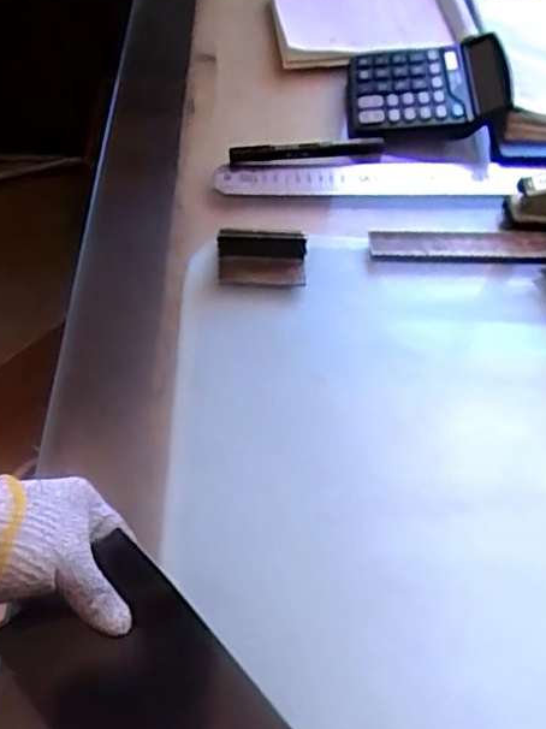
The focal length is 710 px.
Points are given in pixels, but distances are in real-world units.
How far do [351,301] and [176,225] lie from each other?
0.551ft

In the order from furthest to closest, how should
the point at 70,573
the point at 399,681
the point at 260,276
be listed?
the point at 260,276, the point at 399,681, the point at 70,573

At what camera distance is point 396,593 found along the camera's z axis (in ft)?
1.514

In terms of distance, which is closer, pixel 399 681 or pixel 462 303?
pixel 399 681

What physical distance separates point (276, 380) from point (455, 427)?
13.4 centimetres

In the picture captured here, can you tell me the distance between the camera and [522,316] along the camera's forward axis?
596 mm

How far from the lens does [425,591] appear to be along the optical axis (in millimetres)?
465

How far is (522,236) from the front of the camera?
0.630 metres

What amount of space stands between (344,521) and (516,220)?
32.8cm

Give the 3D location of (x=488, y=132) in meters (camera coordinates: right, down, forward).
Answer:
(0.210, -0.225, 0.694)

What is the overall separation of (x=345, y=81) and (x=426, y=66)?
0.084m

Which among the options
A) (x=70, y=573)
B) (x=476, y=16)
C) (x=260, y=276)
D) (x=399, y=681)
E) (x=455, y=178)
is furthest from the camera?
(x=476, y=16)

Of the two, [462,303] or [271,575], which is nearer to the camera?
[271,575]

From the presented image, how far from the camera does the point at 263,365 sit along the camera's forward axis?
53.6cm

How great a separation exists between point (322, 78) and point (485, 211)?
24.4 cm

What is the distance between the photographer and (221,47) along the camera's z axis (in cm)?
81.6

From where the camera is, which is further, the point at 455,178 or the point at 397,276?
the point at 455,178

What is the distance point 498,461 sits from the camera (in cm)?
51.7

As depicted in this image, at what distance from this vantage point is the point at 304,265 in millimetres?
591

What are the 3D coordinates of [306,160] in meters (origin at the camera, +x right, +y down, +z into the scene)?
(0.031, -0.191, 0.663)

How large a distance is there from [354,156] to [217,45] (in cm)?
26.6

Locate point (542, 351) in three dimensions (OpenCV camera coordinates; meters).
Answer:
(0.216, -0.011, 0.583)

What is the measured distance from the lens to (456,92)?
0.715 meters
